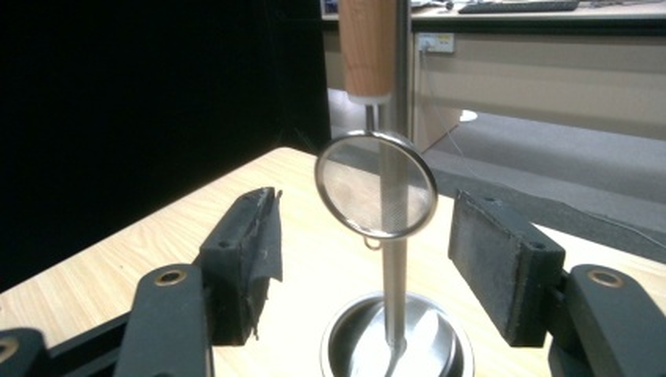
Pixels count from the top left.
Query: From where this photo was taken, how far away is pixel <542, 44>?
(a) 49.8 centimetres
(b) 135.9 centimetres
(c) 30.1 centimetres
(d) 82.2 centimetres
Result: b
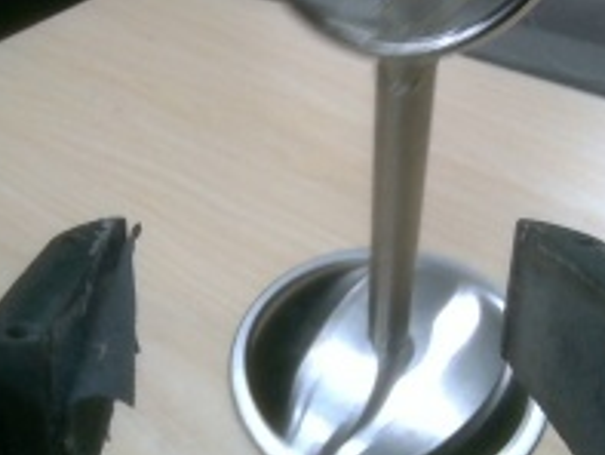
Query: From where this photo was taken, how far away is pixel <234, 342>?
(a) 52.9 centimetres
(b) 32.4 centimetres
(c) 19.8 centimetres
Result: b
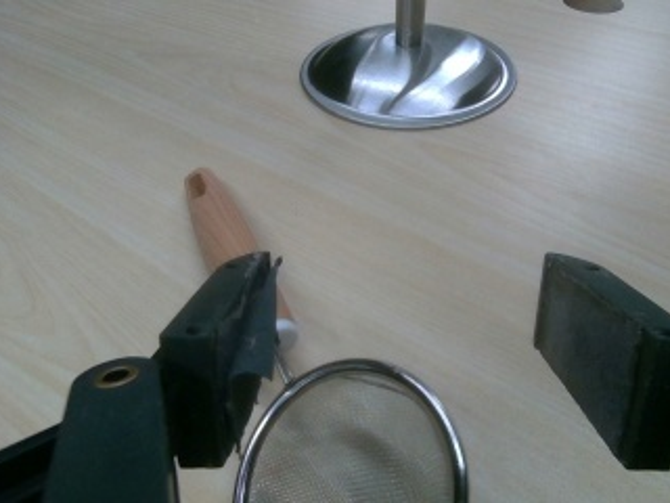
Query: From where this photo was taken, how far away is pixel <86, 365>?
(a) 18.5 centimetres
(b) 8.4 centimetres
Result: a
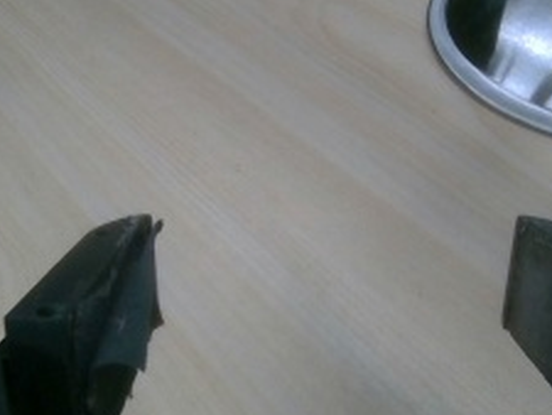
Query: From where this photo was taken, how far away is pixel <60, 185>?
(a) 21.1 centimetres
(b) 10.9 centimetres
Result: a
